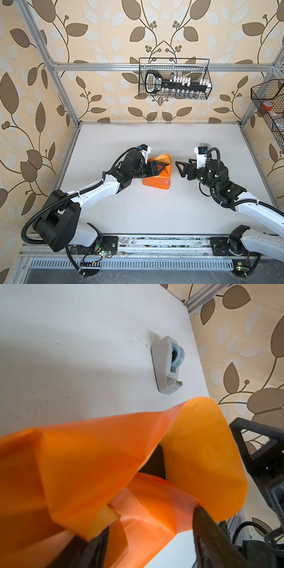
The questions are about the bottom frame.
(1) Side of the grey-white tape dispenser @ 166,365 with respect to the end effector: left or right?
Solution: right
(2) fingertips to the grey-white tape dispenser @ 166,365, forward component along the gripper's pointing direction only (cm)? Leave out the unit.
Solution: 32
